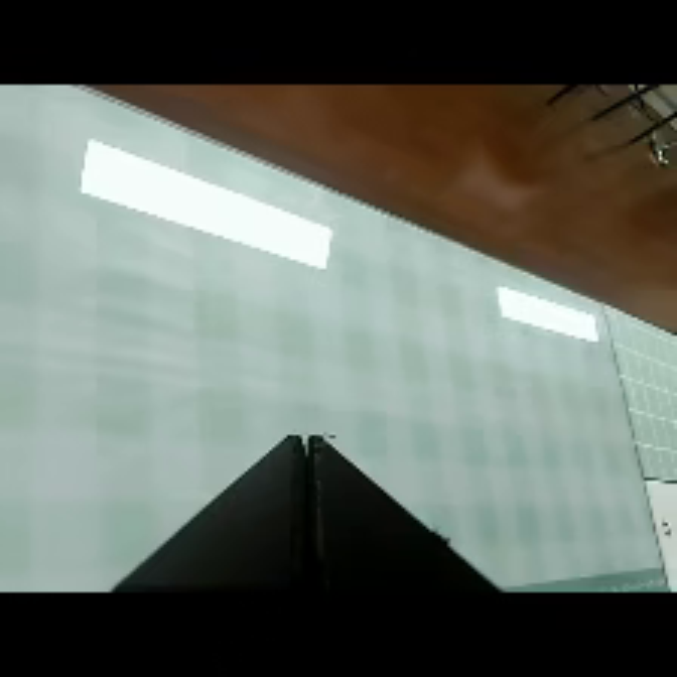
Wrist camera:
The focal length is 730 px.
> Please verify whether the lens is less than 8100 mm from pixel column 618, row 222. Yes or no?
Yes.
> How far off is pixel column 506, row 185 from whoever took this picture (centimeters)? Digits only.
276.1
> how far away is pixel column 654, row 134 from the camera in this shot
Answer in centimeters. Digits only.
425.9
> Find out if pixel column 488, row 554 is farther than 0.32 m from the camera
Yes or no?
Yes.
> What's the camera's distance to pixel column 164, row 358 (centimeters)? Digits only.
49.3
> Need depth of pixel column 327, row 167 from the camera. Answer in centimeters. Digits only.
200.7
